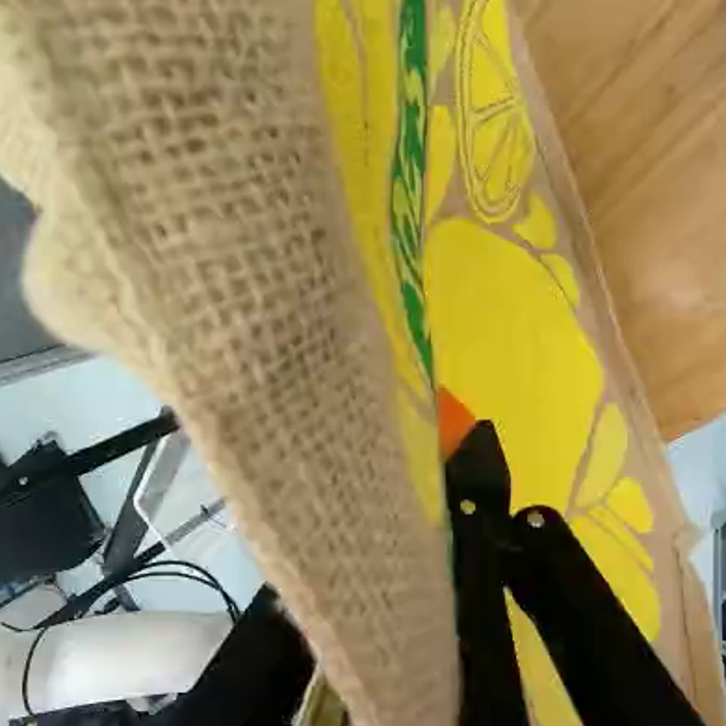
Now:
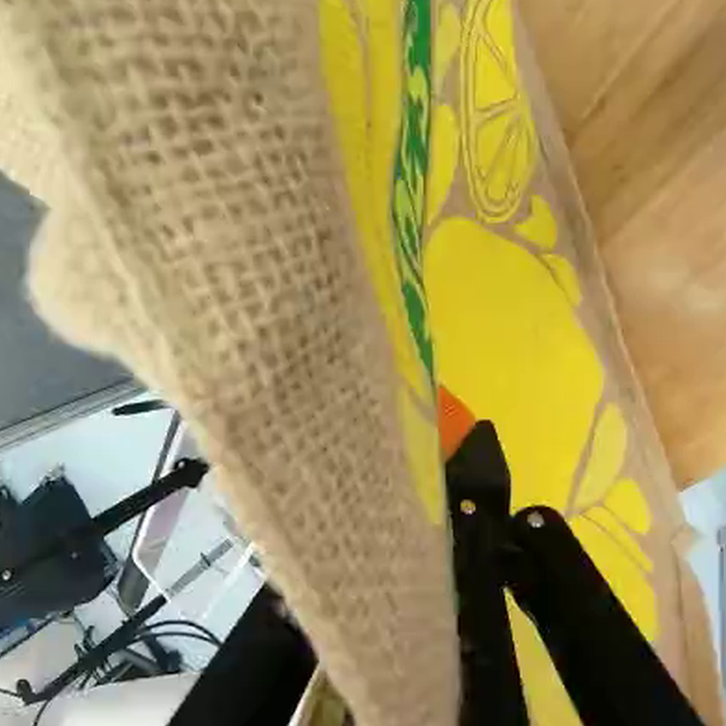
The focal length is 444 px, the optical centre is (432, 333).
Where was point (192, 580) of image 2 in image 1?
[192, 529]
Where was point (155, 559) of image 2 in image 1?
[154, 506]
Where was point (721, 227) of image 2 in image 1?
out of view
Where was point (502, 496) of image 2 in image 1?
on the gripper
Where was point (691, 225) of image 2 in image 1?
out of view
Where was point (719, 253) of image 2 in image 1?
out of view
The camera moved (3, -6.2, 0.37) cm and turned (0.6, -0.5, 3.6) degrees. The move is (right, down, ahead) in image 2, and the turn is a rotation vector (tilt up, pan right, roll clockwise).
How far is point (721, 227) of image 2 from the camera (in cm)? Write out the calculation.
Same point in image 1: out of view, so can't triangulate
Estimated depth ≈ 28.3 cm
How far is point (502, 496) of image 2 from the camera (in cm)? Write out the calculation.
Same point in image 1: it moves with the camera, so can't triangulate
Estimated depth ≈ 13.8 cm
